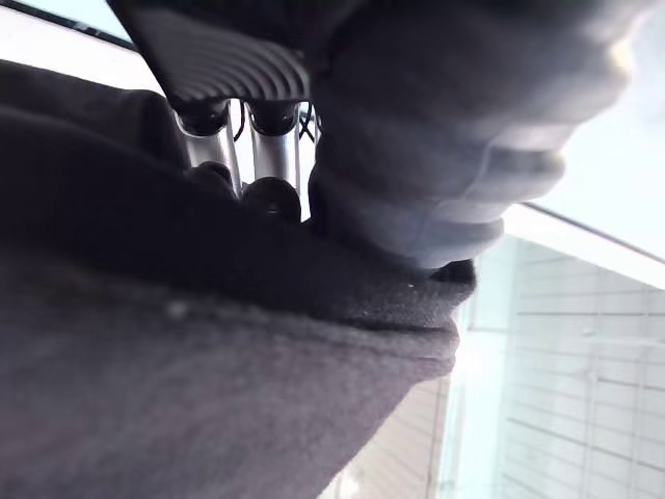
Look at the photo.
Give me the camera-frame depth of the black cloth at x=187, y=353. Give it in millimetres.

56 mm

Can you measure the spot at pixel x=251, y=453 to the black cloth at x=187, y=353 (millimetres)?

29 mm

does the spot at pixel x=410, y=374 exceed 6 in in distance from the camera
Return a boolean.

false

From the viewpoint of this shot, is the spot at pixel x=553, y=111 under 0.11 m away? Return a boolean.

true

